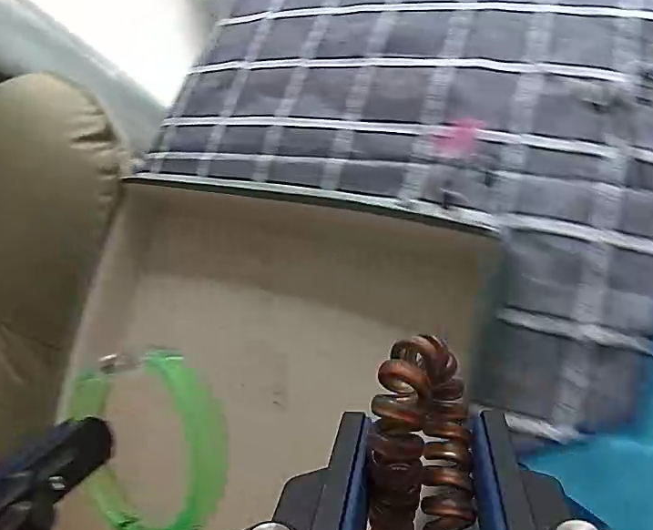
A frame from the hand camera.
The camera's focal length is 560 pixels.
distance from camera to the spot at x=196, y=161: 32 centimetres
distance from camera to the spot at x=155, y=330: 29 centimetres
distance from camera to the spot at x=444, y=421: 11 centimetres
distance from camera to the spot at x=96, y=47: 94 centimetres
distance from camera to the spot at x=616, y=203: 20 centimetres
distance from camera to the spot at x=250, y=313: 26 centimetres
